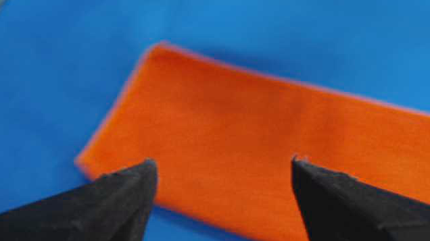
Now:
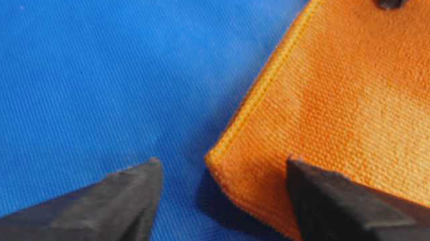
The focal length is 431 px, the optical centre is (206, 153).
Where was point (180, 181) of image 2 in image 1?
[71, 171]
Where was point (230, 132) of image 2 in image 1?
[92, 142]
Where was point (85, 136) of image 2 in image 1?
[19, 159]
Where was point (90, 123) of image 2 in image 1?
[22, 152]
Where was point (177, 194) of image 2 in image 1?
[70, 177]
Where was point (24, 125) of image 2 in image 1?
out of view
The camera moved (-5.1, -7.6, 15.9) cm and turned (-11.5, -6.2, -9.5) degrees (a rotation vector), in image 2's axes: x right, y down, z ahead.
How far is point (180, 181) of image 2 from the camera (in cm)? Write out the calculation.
Match in image 1: (71, 171)
Lens distortion: small
Corrected for the turn = (71, 171) rotated by (11.5, 6.2, 9.5) degrees = (125, 66)
Shift in y = 66 - 181 = -115 px
Pixels from centre = 66 - 153 = -87 px
Depth = (focal length * move down - pixels from centre * move ahead) / shift = (431 * (-7.6) - (-87) * 15.9) / (-115) = (-3275.6 - (-1383.3)) / (-115) = -1892.3 / (-115) = 16.5 cm
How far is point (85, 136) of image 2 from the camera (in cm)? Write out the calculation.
Match in image 1: (19, 159)
Lens distortion: small
Corrected for the turn = (19, 159) rotated by (11.5, 6.2, 9.5) degrees = (77, 46)
Shift in y = 46 - 136 = -90 px
Pixels from centre = 46 - 153 = -107 px
Depth = (focal length * move down - pixels from centre * move ahead) / shift = (431 * (-7.6) - (-107) * 15.9) / (-90) = (-3275.6 - (-1701.3)) / (-90) = -1574.3 / (-90) = 17.5 cm
